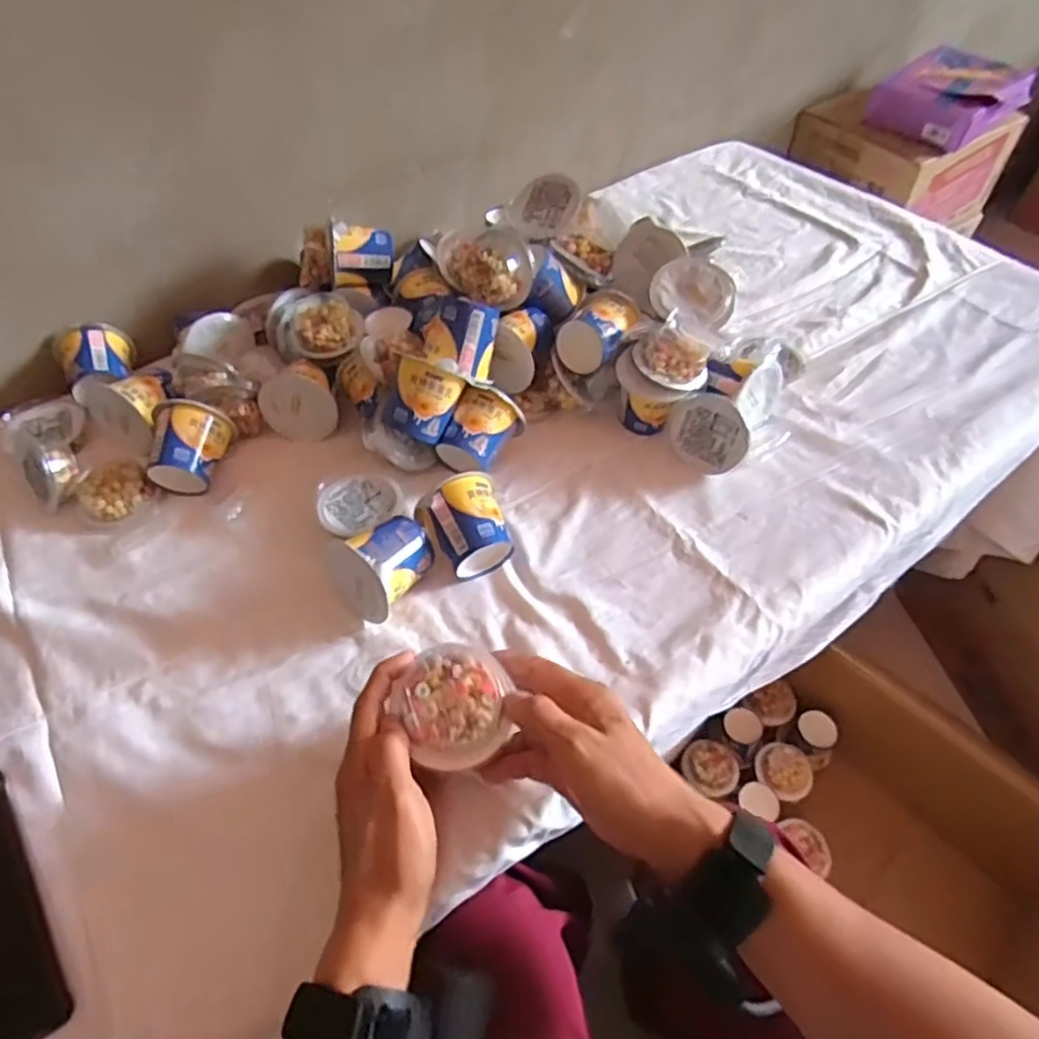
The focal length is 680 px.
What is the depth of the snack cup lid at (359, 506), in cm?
55.6
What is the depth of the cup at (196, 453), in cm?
57.7
